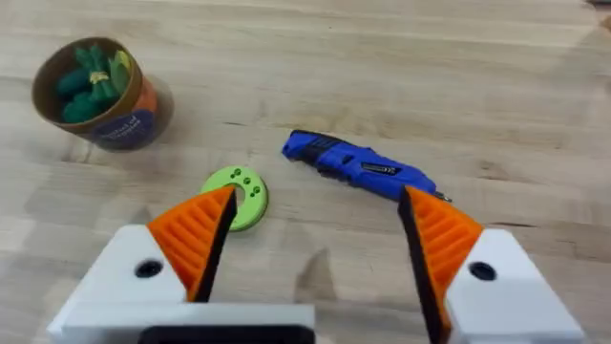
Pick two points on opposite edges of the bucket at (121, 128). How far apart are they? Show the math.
Physical span: about 12.9 cm
Opposite edges: (81, 135), (122, 45)
Span in the image = sqrt((122 - 81)^2 + (135 - 45)^2) = 99 px
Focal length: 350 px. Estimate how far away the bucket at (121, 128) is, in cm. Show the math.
Distance = focal length * physical span / span in the image = 350 * 12.9 / 99 = 45.6 cm
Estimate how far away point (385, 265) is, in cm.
43.2
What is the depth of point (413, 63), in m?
0.533
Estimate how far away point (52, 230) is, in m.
0.478
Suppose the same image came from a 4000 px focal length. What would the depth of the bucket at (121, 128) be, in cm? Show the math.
Distance = focal length * physical span / span in the image = 4000 * 12.9 / 99 = 521.2 cm
